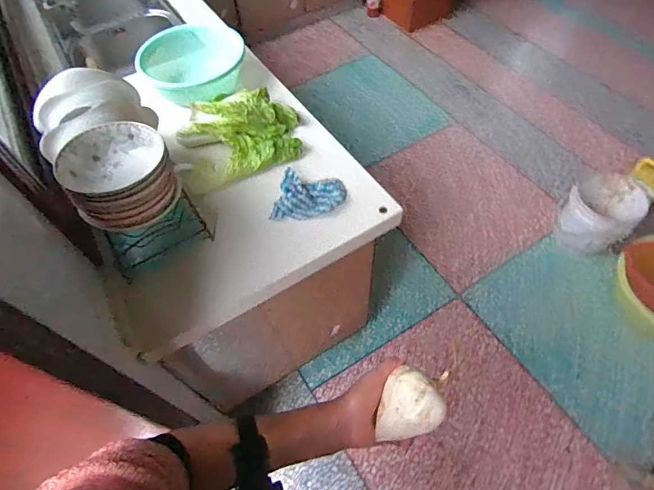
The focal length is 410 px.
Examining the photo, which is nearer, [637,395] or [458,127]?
[637,395]

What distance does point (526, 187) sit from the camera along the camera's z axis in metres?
1.971

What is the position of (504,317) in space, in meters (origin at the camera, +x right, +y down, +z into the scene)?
(0.696, 0.283, 1.602)

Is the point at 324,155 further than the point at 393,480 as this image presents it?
No

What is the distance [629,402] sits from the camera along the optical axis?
139.9 centimetres

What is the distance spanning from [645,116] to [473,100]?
2.976ft

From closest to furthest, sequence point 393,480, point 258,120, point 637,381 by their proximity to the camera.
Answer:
point 258,120, point 393,480, point 637,381

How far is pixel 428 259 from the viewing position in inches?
69.11

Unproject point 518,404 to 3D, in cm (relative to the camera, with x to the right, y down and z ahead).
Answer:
(66.8, 55.6, 142.4)

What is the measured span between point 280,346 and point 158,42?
108.7 cm

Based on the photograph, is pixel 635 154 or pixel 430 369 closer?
pixel 430 369

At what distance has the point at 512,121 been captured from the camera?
7.356 ft

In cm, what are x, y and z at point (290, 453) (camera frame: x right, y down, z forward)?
(-4.3, 24.6, 48.3)

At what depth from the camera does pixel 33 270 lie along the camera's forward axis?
67.1 cm

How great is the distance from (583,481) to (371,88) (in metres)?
2.033

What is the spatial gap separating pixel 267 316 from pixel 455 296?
0.754 meters

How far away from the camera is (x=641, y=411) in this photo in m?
1.373

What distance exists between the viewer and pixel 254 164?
948 millimetres

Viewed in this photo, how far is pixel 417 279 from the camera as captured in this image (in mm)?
1695

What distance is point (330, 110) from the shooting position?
7.500ft

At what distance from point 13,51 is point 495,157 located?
6.381 feet

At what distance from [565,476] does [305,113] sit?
54.27 inches

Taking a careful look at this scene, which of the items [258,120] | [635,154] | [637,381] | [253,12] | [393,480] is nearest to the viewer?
[258,120]
